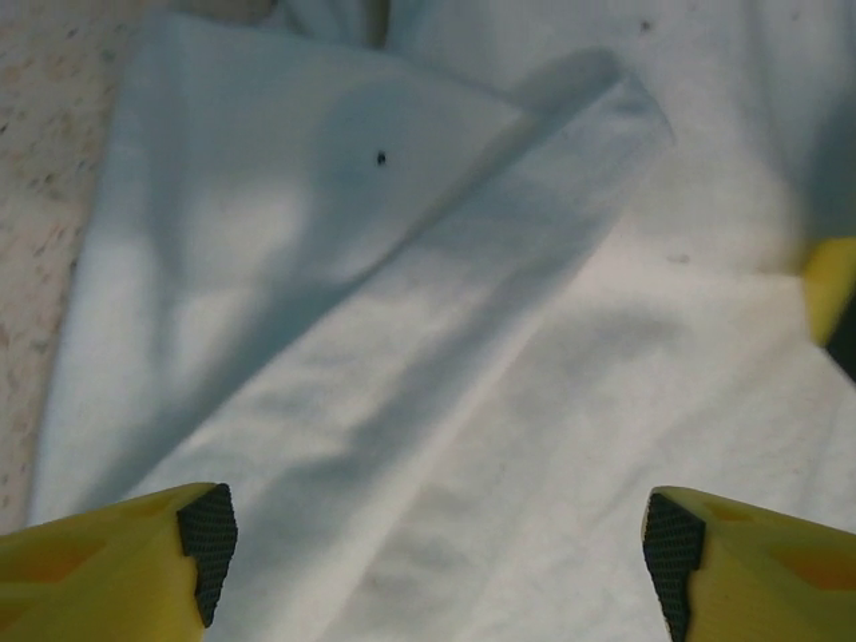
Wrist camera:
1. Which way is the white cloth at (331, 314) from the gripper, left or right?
Left.
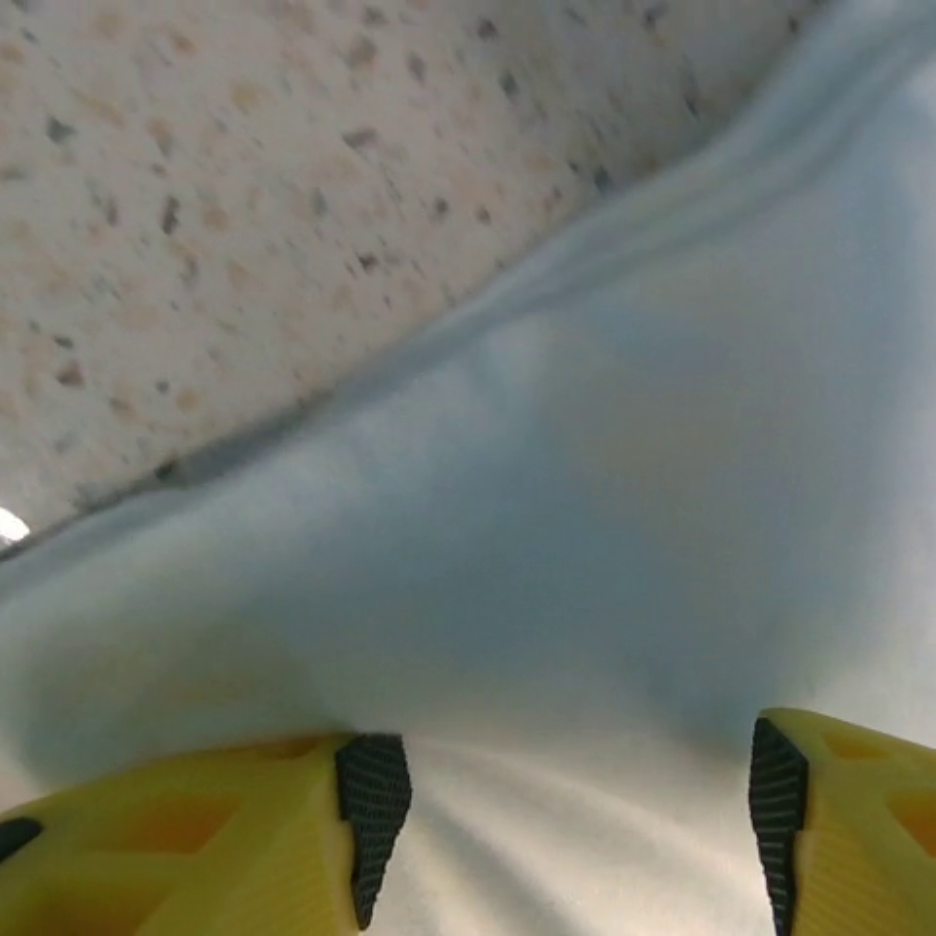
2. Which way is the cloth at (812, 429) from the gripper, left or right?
Right.
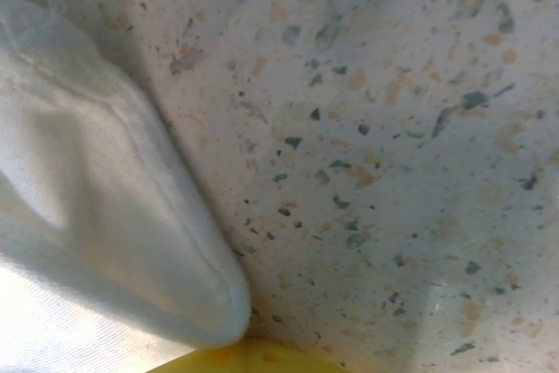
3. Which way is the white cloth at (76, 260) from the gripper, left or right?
Left.
